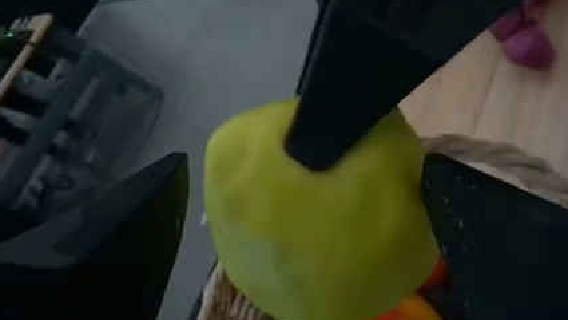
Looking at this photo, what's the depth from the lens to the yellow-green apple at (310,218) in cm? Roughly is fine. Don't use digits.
Twelve centimetres.
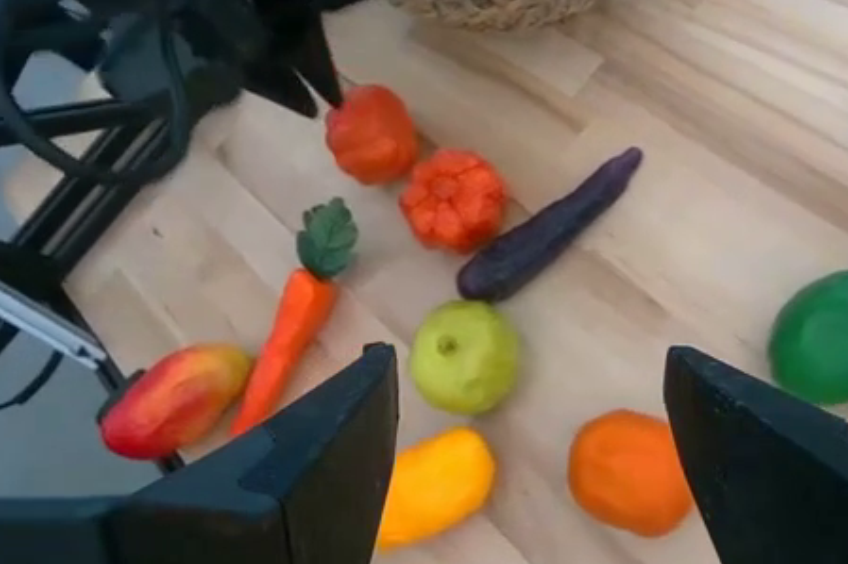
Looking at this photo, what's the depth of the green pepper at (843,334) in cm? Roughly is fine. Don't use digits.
Thirty-three centimetres.
